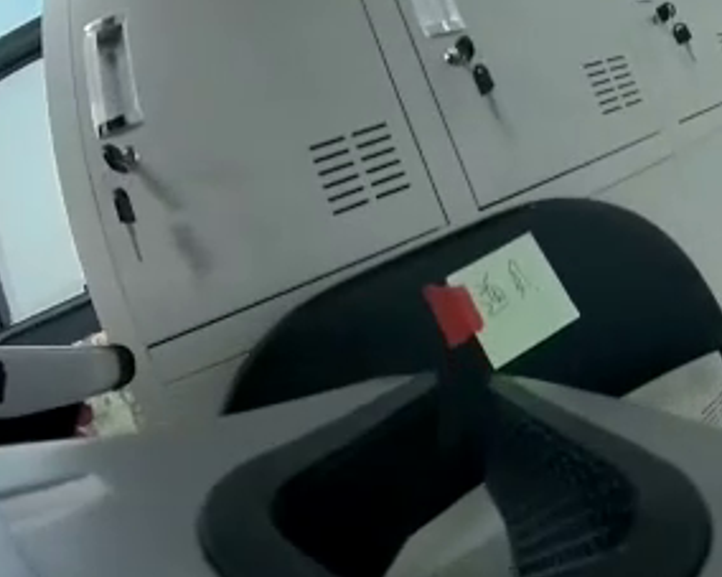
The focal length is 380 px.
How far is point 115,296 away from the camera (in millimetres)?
294

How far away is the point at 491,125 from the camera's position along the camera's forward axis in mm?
299

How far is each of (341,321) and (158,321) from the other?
0.142 meters

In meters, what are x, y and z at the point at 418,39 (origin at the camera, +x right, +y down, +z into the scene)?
(0.041, -0.215, 0.285)

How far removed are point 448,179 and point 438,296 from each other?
0.330ft

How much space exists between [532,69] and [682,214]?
0.245m

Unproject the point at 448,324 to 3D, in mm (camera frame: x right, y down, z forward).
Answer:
(62, 27, 277)

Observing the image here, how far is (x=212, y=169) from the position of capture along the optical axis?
0.946 ft

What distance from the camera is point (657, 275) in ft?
0.853

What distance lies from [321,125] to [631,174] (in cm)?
31.3

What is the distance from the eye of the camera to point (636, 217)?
26.9 cm

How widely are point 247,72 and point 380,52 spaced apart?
11.1cm

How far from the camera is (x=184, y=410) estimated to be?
309 mm

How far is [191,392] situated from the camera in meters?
0.308

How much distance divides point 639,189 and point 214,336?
0.418 m

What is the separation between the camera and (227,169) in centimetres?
28.9

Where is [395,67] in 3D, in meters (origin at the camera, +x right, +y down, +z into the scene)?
(0.022, -0.184, 0.288)

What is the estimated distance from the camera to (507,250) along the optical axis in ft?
0.896

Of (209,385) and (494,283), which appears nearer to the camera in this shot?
(494,283)
